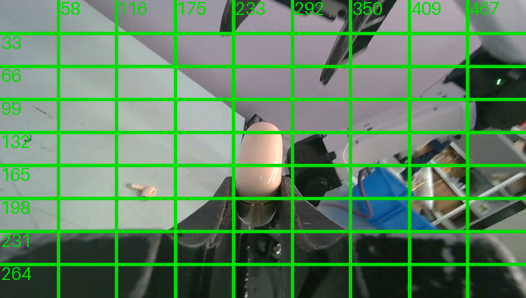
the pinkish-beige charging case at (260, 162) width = 2 cm
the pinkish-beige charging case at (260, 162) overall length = 5 cm
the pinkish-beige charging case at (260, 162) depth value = 12 cm
